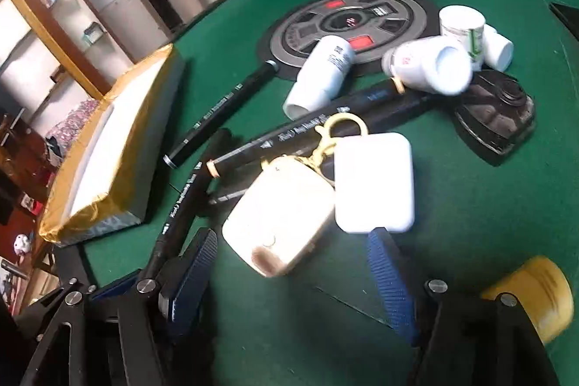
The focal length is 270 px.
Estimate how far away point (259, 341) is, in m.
0.125
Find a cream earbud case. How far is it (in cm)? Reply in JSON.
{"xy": [279, 218], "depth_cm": 13.7}
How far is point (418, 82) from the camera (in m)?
0.146
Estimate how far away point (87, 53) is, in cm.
140.9
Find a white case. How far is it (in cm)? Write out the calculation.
Location: (374, 181)
Edges: (334, 184), (414, 182)
Span in pixels = √((414 - 334)² + (184 - 182)²) = 80 px
True span ≈ 3.9 cm
Depth = focal length × true span / span in pixels = 270 × 3.9 / 80 = 13.2 cm
